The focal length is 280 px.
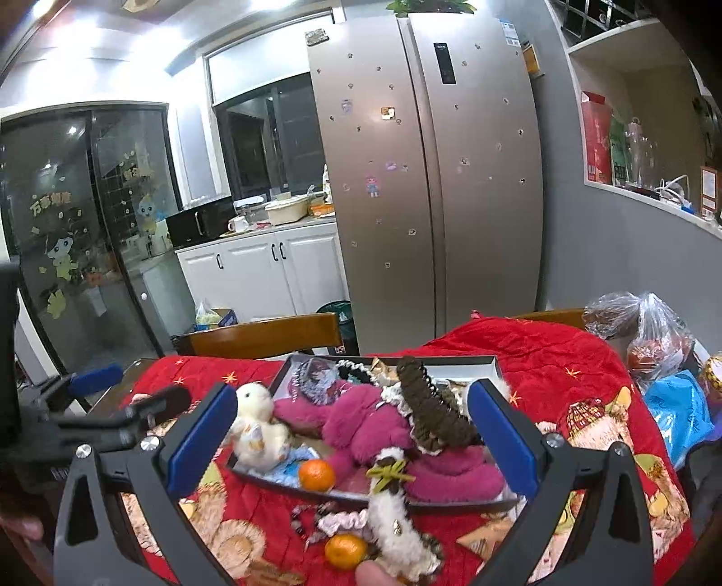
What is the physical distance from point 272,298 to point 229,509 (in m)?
1.688

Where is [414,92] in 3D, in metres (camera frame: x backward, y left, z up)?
(-0.814, -0.234, 0.795)

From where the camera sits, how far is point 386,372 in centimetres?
35.9

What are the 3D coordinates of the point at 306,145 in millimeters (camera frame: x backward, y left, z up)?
(-1759, 341, 1127)

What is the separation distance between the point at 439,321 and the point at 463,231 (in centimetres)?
44.4

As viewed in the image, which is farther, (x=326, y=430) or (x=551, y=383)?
(x=551, y=383)

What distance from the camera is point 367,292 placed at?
1261 mm

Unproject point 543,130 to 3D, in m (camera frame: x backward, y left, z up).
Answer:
(-0.799, -0.805, 0.722)

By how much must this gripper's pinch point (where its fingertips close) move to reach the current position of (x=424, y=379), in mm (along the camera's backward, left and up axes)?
(-141, -72, -44)

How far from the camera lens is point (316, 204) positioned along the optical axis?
1681 millimetres

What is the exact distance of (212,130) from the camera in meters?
1.683

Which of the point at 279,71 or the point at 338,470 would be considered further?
the point at 279,71

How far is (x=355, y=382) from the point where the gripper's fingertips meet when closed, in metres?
0.226

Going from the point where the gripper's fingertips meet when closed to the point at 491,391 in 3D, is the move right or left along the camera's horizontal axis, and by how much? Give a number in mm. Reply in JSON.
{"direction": "right", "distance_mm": 54}

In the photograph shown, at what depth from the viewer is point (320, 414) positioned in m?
0.285

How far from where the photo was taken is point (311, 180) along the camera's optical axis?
1869 mm

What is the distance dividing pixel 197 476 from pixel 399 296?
3.954 ft

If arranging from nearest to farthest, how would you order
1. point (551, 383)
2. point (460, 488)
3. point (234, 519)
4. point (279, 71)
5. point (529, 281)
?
1. point (460, 488)
2. point (234, 519)
3. point (551, 383)
4. point (529, 281)
5. point (279, 71)

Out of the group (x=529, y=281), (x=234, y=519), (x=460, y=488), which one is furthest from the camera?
(x=529, y=281)

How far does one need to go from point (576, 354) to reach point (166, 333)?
7.978 ft

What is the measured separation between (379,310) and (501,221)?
2.244 ft

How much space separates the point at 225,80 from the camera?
1.483m

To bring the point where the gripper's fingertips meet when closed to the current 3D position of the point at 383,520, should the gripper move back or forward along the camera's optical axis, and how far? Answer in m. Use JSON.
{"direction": "forward", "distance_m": 0.035}

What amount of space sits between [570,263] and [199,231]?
6.972 ft

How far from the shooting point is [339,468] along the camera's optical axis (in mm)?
252

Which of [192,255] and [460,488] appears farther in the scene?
[192,255]

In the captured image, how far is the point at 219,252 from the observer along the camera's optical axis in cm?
172.6
